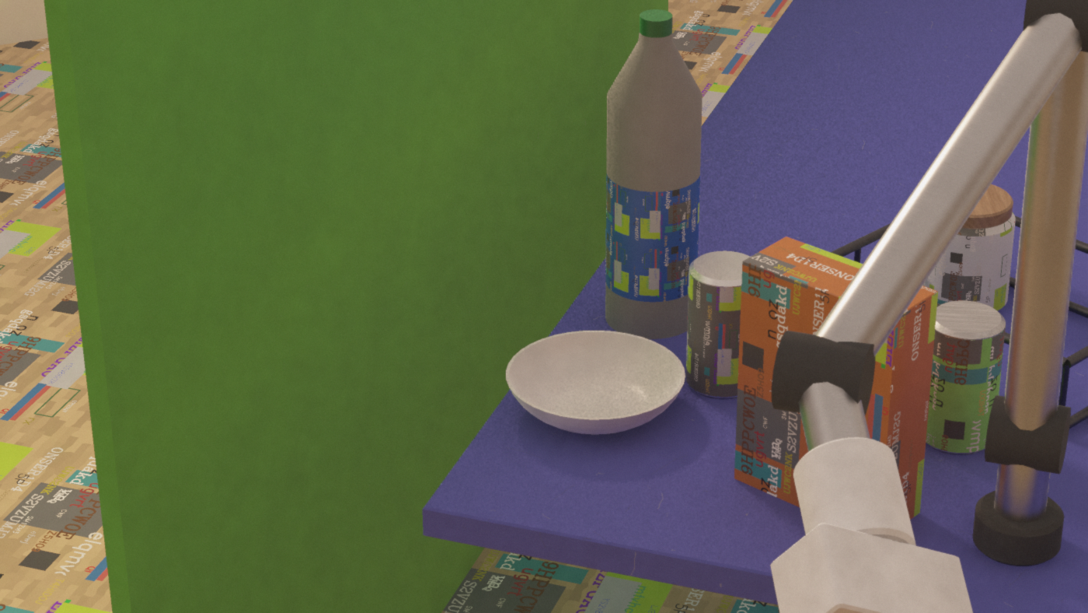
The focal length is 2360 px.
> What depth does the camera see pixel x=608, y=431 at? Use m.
2.07m, roughly.
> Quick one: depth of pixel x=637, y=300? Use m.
Estimated at 2.23m.
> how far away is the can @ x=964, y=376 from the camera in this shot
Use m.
It's 2.02m away.
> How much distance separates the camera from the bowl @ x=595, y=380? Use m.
It's about 2.17m away.
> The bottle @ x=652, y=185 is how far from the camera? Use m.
Roughly 2.18m.
